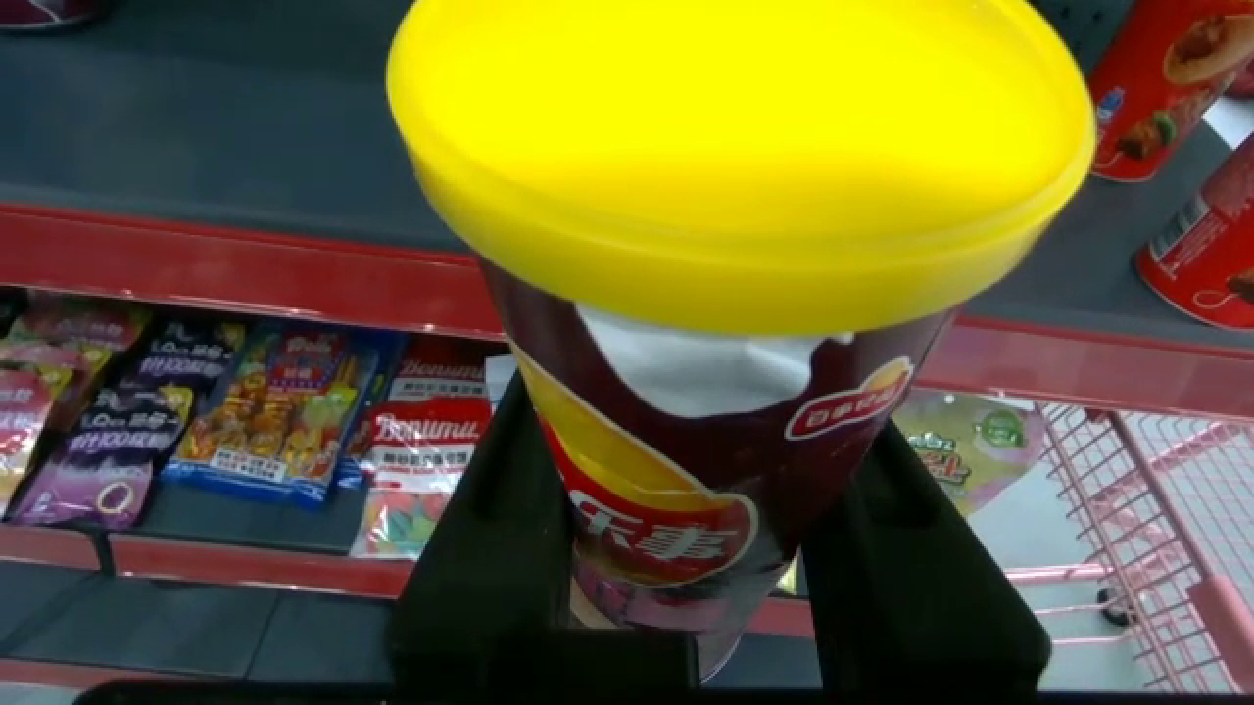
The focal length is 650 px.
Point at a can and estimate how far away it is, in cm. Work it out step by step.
Pixel: (1182, 49)
Edge pixels: (1115, 41), (1204, 112)
Size in the image = √((1204 − 1115)² + (112 − 41)²) = 114 px
Real size ≈ 6.8 cm
Depth = focal length × real size / size in the image = 650 × 6.8 / 114 = 38.8 cm
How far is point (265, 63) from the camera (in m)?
0.403
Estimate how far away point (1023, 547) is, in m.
1.243
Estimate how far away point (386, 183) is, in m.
0.333
